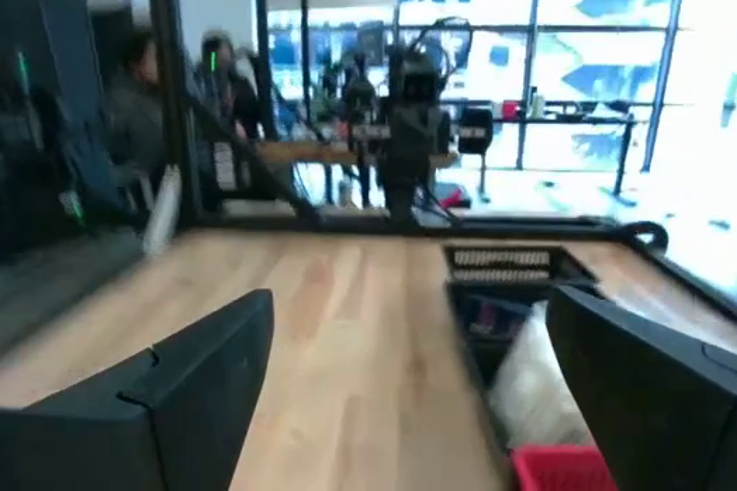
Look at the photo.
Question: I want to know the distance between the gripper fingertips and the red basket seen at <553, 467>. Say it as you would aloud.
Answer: twenty centimetres

